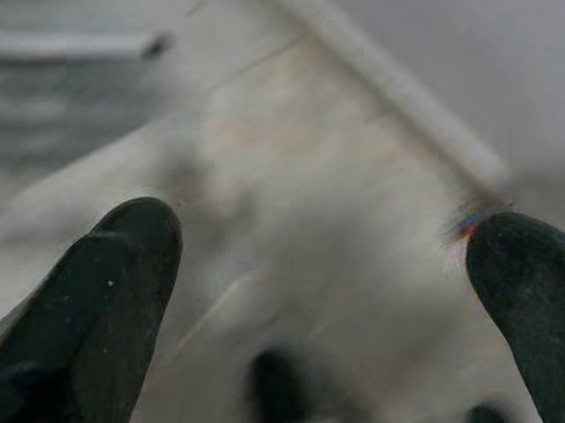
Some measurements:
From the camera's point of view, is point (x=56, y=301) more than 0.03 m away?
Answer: Yep.
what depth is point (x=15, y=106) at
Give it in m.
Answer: ~0.789 m.
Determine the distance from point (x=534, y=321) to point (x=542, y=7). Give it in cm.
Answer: ~43.1 cm.
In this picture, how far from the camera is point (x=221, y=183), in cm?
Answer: ~74.6 cm.
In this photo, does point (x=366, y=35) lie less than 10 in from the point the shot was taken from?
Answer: Nope.
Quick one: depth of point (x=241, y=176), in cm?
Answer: ~74.9 cm.
